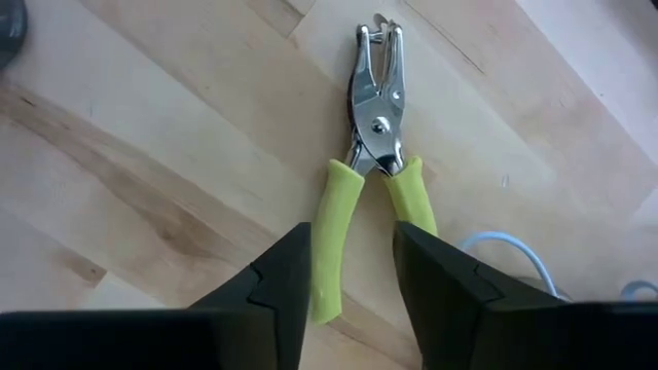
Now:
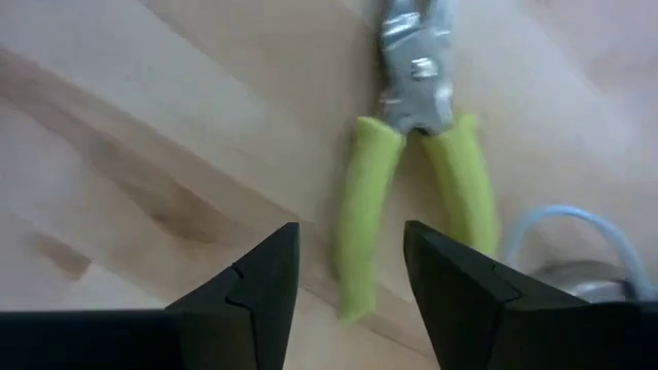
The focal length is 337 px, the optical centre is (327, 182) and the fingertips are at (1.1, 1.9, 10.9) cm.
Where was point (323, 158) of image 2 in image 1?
[301, 190]
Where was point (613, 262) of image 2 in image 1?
[540, 280]
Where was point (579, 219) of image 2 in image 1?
[508, 244]
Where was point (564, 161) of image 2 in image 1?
[496, 196]
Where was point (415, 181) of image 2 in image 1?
[372, 212]
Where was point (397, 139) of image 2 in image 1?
[360, 178]
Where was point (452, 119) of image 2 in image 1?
[404, 162]
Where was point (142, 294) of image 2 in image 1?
[150, 299]
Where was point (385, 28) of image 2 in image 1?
[353, 90]
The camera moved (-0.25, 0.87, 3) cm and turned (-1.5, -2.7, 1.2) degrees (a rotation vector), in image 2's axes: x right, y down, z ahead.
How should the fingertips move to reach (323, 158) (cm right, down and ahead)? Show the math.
Match in image 1: (301, 190)
Lens distortion: small
With the camera's turn undone = (301, 190) rotated by (1.5, 2.7, -1.2) degrees = (317, 182)
Disparity in y = 182 - 158 = 24 px
Pixels from centre = 182 - 182 = 0 px
Depth = (focal length * move down - pixels from centre * move ahead) / disparity = (337 * 0.87 - 0 * 3) / 24 = (293.19 - 0) / 24 = 293.19 / 24 = 12.2 cm
Right of the camera = (x - centre x) * depth / focal length = (323 - 327) * 12.2 / 337 = -0.1 cm
Down from the camera = (y - centre y) * depth / focal length = (158 - 182) * 12.2 / 337 = -0.9 cm
Offset = (right, down, depth) - fingertips = (-0.1, -0.9, 12.2) - (1.1, 1.9, 10.9) = (-1.2, -2.8, 1.3) cm
Between the fingers? no
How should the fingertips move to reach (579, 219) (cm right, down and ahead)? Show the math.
Match in image 1: (508, 244)
Lens distortion: small
With the camera's turn undone = (508, 244) rotated by (1.5, 2.7, -1.2) degrees = (529, 232)
Disparity in x = 529 - 579 = -50 px
Pixels from centre = 529 - 327 = 202 px
Depth = (focal length * move right - pixels from centre * move ahead) / disparity = (337 * (-0.25) - 202 * 3) / (-50) = (-84.25 - 606) / (-50) = -690.25 / (-50) = 13.8 cm
Right of the camera: about 10.5 cm
Down from the camera: about 1.5 cm
Offset = (right, down, depth) - fingertips = (10.5, 1.5, 13.8) - (1.1, 1.9, 10.9) = (9.4, -0.4, 2.9) cm
Between the fingers? no
